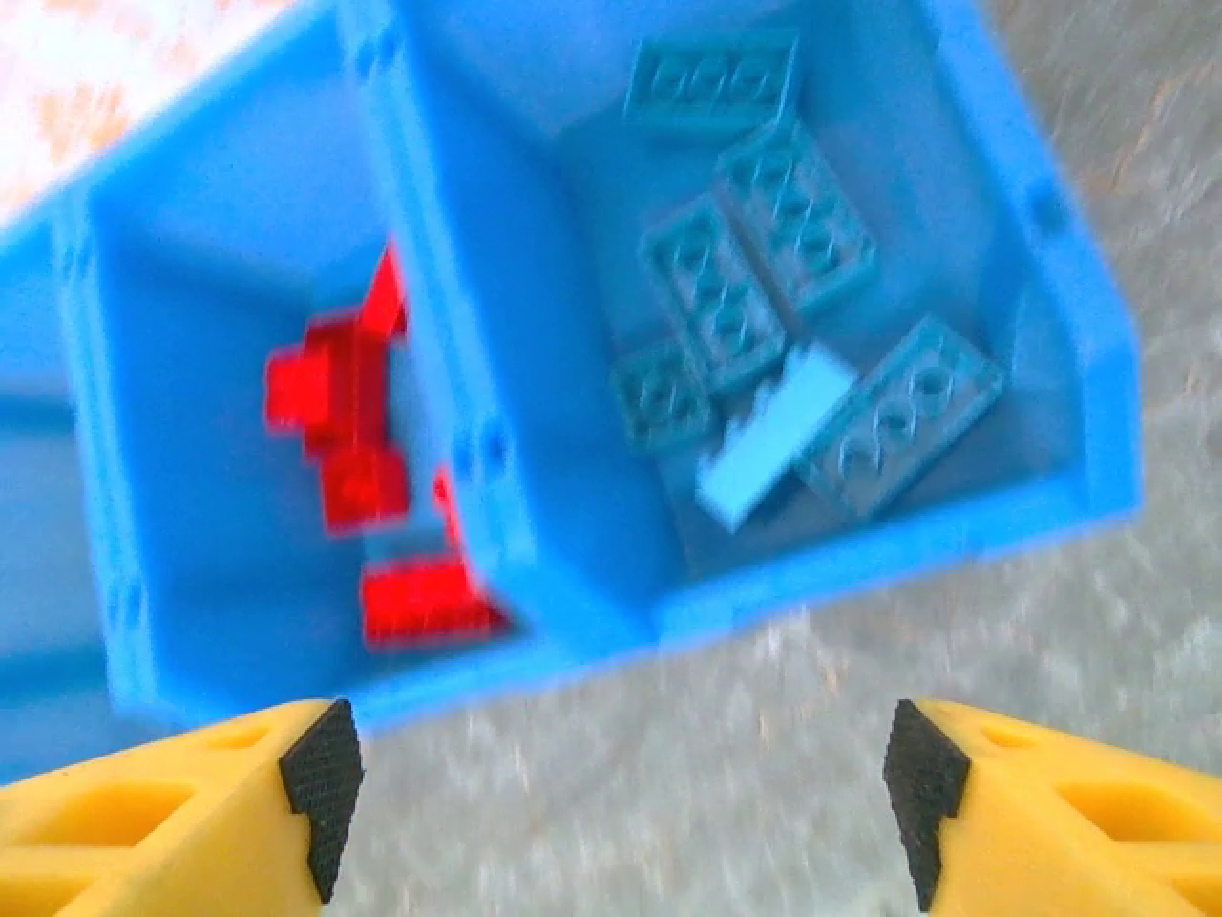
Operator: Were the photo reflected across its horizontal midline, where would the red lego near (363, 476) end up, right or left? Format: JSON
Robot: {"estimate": "left"}
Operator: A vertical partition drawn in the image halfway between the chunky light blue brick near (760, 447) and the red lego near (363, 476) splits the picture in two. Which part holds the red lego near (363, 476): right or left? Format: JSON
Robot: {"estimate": "left"}
